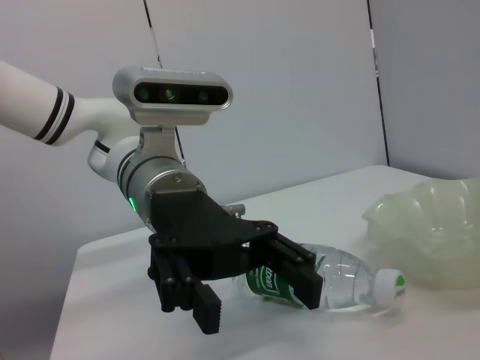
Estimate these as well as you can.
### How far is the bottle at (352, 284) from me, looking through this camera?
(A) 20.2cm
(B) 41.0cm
B

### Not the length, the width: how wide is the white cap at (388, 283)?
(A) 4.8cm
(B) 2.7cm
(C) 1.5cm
B

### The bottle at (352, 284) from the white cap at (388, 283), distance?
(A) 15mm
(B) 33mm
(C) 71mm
B

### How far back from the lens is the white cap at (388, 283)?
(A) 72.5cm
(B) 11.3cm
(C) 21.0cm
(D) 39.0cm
D

